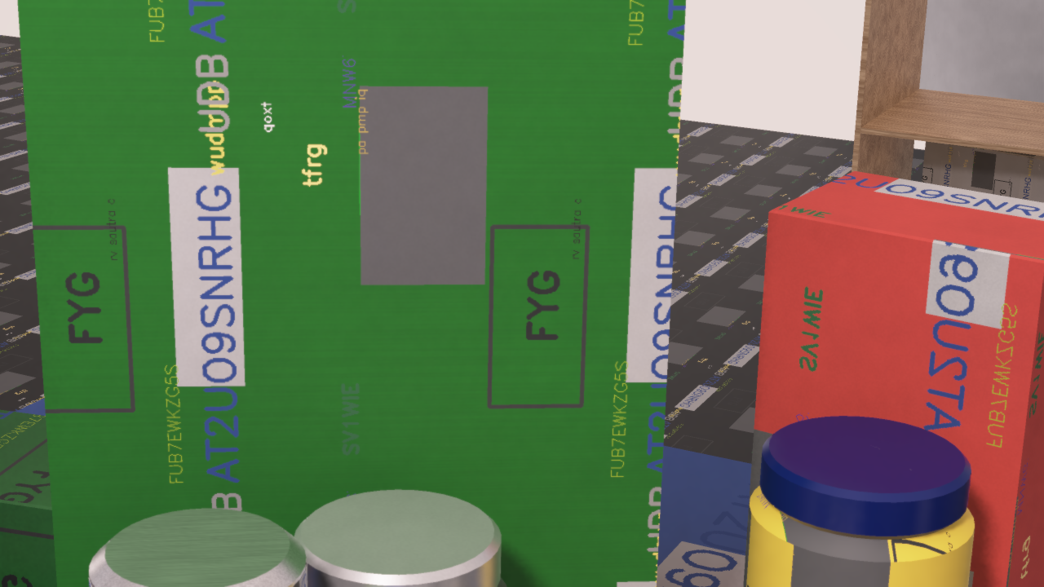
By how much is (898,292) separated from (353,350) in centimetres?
19.2

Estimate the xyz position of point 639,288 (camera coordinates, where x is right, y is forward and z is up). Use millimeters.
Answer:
(34, 513, 2)

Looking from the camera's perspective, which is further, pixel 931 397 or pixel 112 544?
pixel 931 397

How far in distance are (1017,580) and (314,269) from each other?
272 mm

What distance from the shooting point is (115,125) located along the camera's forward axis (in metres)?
0.486

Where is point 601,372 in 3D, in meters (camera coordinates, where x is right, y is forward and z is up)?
(0.023, 0.520, -0.023)

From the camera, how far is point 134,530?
44.4cm

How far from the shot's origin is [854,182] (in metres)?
0.649

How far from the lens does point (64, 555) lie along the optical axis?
525mm

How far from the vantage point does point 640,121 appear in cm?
49.7

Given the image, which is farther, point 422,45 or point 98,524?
point 98,524

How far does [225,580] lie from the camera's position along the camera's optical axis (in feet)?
1.378

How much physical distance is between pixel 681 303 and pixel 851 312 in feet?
10.076

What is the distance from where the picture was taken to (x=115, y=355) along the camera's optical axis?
19.94 inches

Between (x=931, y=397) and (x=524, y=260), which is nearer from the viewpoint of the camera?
(x=524, y=260)

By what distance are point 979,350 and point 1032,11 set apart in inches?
173.89

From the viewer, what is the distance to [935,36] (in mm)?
5225

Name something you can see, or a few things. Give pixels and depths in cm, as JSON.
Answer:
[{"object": "jar", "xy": [860, 507], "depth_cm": 51.7}]
